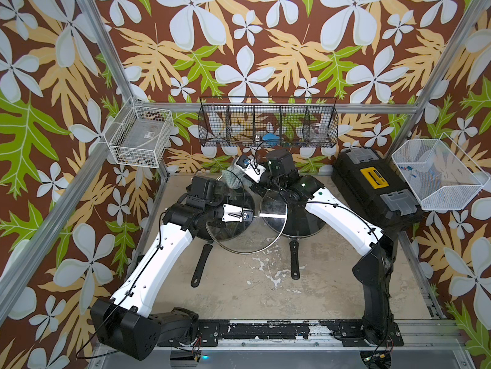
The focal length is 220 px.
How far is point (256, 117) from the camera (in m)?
0.988
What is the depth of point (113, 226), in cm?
83.4
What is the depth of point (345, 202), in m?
1.113
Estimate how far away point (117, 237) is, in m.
0.852
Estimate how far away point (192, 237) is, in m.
0.526
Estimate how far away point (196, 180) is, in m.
0.565
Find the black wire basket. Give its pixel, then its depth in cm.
(247, 121), 101.2 cm
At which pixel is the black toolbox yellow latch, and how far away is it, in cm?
(372, 184), 95.0 cm
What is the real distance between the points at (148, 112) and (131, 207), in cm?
40.3
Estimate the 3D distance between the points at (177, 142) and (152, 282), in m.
0.845
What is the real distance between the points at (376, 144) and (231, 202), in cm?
85.0
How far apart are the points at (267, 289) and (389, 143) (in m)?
0.913
